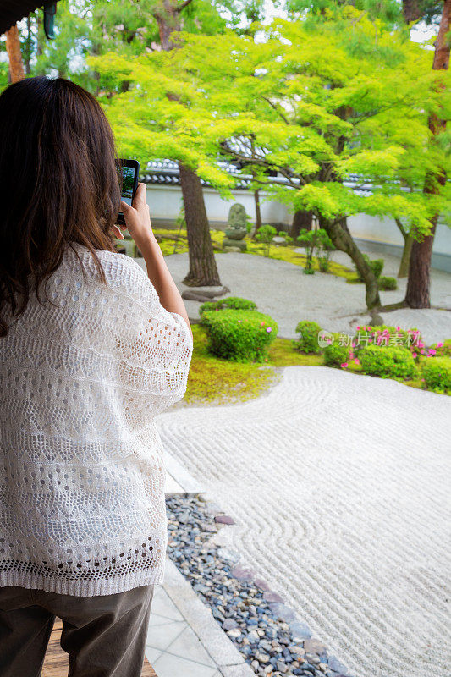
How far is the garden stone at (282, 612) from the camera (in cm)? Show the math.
Edge pixels: (270, 603), (294, 620)
True size ≈ 13.1 cm
Apparent size = √((294 − 270)² + (620 − 603)²) = 29 px
Focal length ≈ 620 px
Distance = focal length × true size ÷ apparent size = 620 × 13.1 ÷ 29 = 280.1 cm
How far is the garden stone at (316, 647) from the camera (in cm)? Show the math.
Edge pixels: (303, 644), (326, 648)
True size ≈ 9.5 cm
Apparent size = √((326 − 303)² + (648 − 644)²) = 23 px
Distance = focal length × true size ÷ apparent size = 620 × 9.5 ÷ 23 = 256.1 cm
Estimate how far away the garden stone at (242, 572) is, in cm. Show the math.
Edge pixels: (231, 569), (253, 577)
True size ≈ 11.9 cm
Apparent size = √((253 − 231)² + (577 − 569)²) = 23 px
Distance = focal length × true size ÷ apparent size = 620 × 11.9 ÷ 23 = 320.8 cm
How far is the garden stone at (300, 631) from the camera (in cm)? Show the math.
Edge pixels: (290, 630), (310, 630)
True size ≈ 8.5 cm
Apparent size = 310 − 290 = 20 px
Distance = focal length × true size ÷ apparent size = 620 × 8.5 ÷ 20 = 263.5 cm
